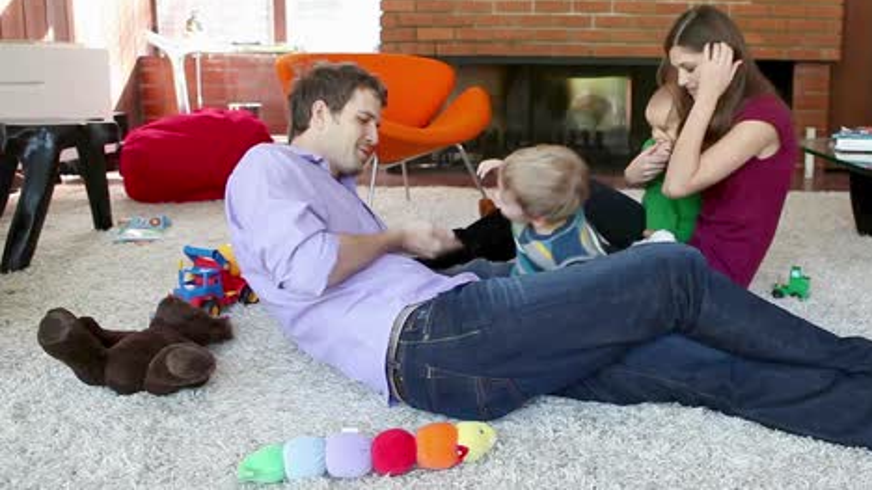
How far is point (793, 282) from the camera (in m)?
2.305
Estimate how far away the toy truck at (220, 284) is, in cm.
212.7
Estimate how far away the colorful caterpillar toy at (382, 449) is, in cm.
128.3
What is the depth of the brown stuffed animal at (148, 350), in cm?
156.2
